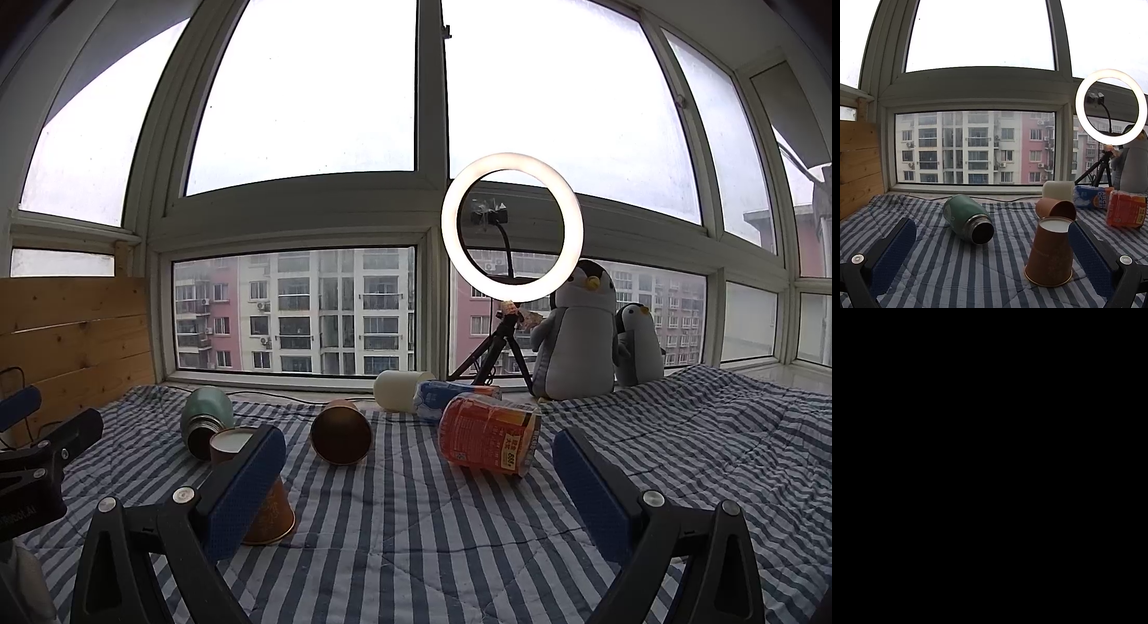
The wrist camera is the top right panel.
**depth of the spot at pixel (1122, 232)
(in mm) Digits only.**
316

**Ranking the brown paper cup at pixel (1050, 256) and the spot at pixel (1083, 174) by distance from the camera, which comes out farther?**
spot at pixel (1083, 174)

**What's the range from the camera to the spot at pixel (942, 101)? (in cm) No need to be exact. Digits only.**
63

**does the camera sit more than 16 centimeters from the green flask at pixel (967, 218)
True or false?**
true

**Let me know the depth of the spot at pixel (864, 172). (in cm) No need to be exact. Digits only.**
50

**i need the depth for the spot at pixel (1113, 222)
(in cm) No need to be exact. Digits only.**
34

